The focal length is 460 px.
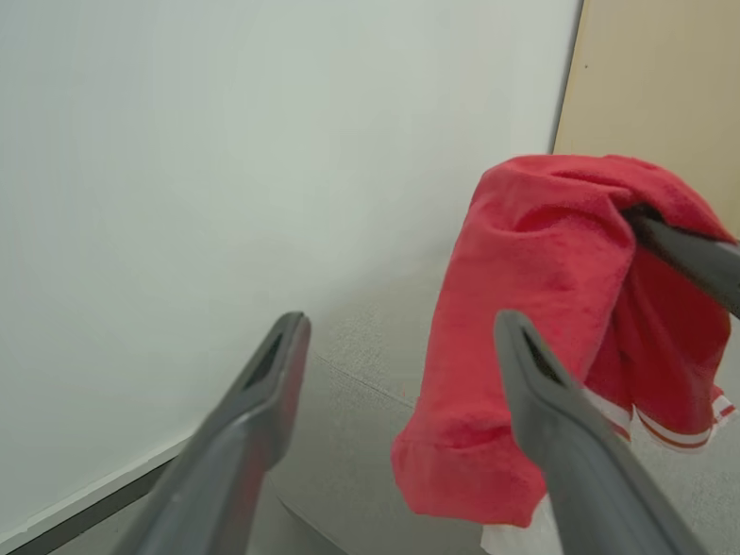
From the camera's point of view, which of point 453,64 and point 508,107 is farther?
point 508,107

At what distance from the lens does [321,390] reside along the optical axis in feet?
1.727

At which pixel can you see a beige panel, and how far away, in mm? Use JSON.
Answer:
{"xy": [731, 41], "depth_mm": 1060}

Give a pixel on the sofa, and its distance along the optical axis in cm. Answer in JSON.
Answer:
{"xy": [352, 400], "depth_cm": 50.1}

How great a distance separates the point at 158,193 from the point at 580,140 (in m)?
1.263

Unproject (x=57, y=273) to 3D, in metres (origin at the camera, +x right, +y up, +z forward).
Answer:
(-0.349, 0.005, 0.520)

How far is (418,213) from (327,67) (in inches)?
16.52

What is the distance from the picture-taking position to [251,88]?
2.096ft

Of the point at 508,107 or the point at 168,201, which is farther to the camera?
the point at 508,107

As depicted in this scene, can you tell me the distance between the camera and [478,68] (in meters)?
1.061

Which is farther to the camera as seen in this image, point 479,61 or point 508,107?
point 508,107

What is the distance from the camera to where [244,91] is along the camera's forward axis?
634mm

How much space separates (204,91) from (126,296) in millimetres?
281

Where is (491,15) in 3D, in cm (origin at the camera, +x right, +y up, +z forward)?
(28.2, 61.4, 103.6)

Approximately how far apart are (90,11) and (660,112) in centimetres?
134.7

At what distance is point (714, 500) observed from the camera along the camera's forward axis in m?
0.357

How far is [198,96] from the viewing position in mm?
585

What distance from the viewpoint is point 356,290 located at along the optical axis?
965mm

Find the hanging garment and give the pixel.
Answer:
(541, 240)

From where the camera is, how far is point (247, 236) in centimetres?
71.3
